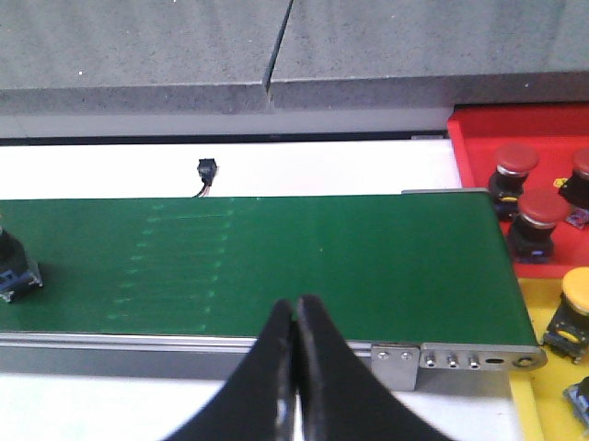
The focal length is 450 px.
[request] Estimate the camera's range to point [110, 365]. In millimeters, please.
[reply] 373 mm
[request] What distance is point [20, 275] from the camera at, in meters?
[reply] 0.364 m
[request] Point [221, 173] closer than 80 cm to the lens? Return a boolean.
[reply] True
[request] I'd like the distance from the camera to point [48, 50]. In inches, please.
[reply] 25.7 in
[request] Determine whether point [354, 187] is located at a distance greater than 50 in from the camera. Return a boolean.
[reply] False
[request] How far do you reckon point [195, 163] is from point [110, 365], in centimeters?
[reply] 28.9 cm
